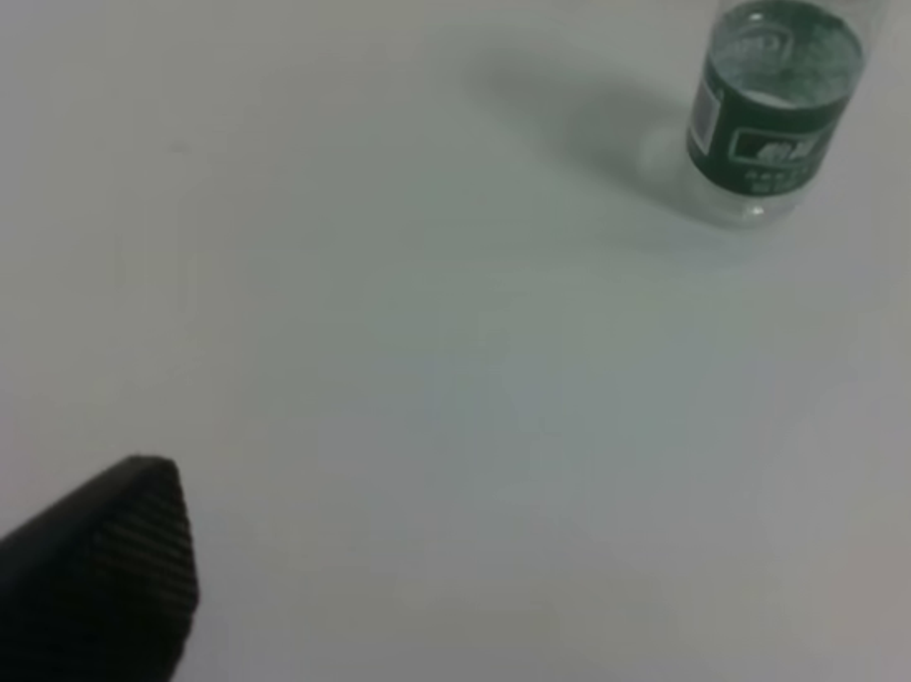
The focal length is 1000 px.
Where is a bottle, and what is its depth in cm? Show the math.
Position in the image: (804, 2)
Edges: (714, 25), (858, 77)
Size in the image = sqrt((858 - 714)^2 + (77 - 25)^2) = 153 px
Physical size ≈ 5.1 cm
Depth = focal length * physical size / size in the image = 1000 * 5.1 / 153 = 33.3 cm
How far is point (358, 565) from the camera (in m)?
0.308
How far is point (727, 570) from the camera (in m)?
0.316
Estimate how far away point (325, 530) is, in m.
0.314
